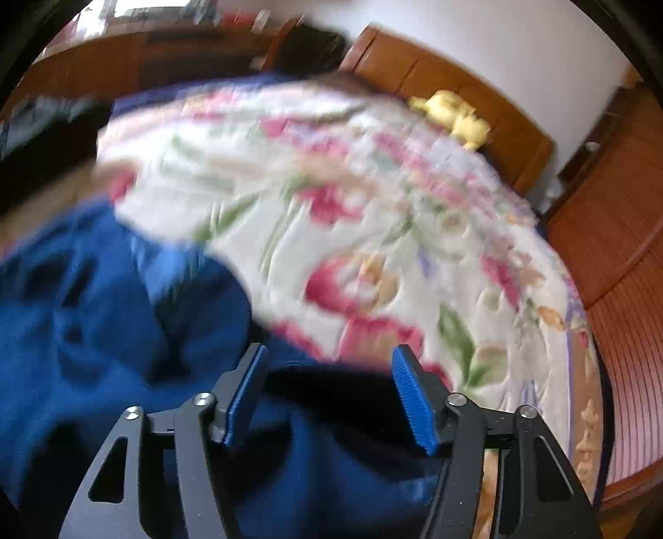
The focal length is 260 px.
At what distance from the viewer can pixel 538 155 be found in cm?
115.1

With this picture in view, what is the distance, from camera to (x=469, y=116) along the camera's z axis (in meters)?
1.068

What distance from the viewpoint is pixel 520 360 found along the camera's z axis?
0.335m

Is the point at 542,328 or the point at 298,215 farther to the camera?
the point at 542,328

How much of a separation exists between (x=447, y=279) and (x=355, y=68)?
1.551m

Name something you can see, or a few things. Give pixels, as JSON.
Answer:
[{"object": "blue garment", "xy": [102, 316]}]

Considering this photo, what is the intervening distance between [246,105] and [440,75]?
4.160ft

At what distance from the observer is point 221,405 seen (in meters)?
0.072

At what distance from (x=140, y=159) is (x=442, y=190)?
696 millimetres

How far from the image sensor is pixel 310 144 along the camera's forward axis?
51.9 centimetres

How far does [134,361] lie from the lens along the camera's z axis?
0.144m

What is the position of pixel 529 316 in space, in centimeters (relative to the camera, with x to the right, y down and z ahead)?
(40.5, 9.1, 43.1)

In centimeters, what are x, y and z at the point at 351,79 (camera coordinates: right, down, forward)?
(11.0, -108.1, 122.8)

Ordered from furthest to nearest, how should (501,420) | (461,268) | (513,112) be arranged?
(513,112)
(461,268)
(501,420)

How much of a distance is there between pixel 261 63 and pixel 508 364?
127.4 cm

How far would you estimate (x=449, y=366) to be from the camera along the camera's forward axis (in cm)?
28.1

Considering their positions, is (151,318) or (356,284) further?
(356,284)

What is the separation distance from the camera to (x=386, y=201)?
472 millimetres
